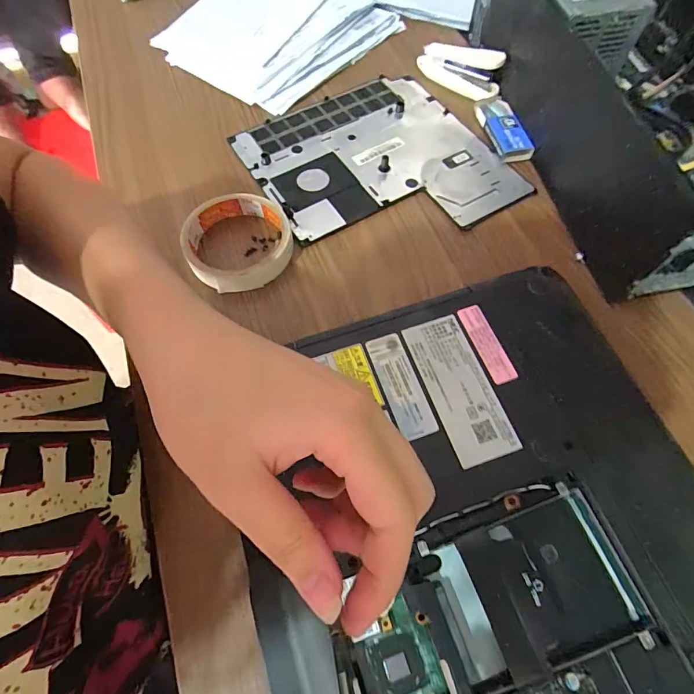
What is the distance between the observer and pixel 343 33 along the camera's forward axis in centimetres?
46.8

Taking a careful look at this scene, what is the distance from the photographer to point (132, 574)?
0.228 metres

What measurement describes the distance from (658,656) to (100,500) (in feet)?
0.949

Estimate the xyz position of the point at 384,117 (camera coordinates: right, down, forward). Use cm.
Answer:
(3.9, -23.7, 42.0)

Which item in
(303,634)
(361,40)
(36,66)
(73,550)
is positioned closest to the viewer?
(73,550)

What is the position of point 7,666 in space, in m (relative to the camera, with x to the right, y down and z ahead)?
(-0.138, 0.130, 0.165)

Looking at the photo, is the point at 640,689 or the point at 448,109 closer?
the point at 640,689

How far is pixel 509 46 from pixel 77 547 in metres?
0.527

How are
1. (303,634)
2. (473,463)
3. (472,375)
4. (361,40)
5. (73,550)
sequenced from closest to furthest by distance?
(73,550), (303,634), (473,463), (472,375), (361,40)

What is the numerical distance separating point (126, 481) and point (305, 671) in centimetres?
13.6

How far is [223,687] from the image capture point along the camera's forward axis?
0.224 meters

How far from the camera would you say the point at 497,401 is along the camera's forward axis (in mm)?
256

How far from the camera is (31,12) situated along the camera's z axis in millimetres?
810

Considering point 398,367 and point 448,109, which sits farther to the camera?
point 448,109

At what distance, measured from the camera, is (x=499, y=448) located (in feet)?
0.799

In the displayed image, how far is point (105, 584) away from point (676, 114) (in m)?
0.585

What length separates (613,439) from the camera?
240 mm

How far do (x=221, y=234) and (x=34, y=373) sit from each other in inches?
7.91

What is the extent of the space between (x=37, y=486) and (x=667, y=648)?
30.7 centimetres

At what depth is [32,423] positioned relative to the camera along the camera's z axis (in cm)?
18.4

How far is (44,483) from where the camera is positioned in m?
0.176

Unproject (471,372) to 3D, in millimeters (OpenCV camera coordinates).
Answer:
(81, 17, 265)

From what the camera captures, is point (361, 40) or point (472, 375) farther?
point (361, 40)
